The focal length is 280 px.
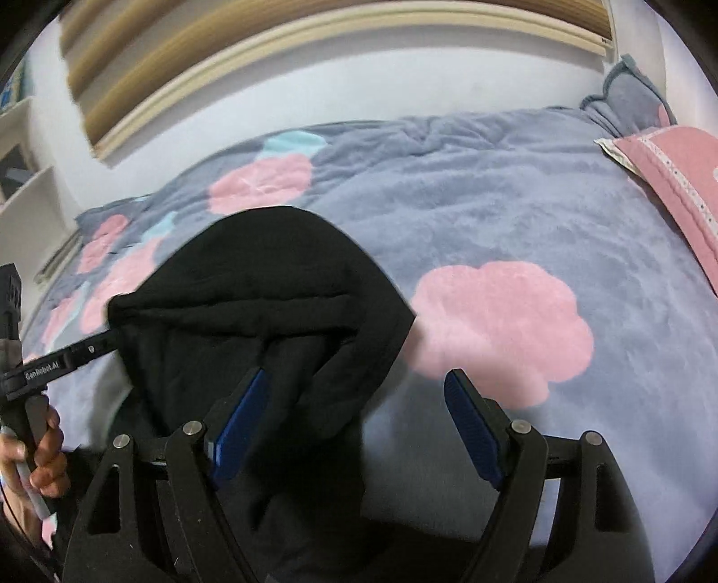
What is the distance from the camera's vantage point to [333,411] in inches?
5.80

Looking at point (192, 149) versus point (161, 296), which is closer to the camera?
point (161, 296)

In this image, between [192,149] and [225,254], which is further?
[192,149]

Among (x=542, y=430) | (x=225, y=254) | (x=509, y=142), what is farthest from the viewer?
(x=509, y=142)

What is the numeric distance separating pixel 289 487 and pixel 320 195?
0.349m

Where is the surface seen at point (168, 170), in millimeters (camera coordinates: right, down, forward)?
(-517, -351, 562)

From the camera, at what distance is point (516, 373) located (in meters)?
0.159

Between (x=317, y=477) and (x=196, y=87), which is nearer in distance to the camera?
(x=317, y=477)

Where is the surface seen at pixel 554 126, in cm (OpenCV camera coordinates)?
(36.7, -32.0, 33.5)

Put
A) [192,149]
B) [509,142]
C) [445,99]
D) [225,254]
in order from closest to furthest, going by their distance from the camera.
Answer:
[225,254]
[509,142]
[445,99]
[192,149]

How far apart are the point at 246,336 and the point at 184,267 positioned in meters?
0.100

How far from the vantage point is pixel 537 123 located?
0.346 meters

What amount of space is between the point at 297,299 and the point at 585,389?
214 mm

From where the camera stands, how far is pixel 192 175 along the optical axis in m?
0.527

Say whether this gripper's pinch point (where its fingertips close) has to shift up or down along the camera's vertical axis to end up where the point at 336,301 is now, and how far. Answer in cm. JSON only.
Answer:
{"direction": "up", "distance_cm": 3.4}

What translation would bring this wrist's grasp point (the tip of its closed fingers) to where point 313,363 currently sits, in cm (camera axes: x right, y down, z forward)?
(-2.8, 0.3, 3.5)

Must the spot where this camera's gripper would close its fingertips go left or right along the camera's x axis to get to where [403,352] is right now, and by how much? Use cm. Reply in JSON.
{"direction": "right", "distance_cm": 3.2}

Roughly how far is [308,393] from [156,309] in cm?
16.2

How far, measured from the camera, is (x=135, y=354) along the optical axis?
0.611ft

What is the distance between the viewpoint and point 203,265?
211 mm

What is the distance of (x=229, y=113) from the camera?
469 mm

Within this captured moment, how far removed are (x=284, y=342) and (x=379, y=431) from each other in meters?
0.084

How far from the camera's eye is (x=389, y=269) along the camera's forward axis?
9.82 inches

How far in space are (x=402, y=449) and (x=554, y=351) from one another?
5.00 inches

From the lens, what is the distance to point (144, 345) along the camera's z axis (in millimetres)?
191

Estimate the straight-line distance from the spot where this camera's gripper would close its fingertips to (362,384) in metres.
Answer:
0.029

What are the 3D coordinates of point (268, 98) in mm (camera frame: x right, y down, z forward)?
(-189, -427, 451)
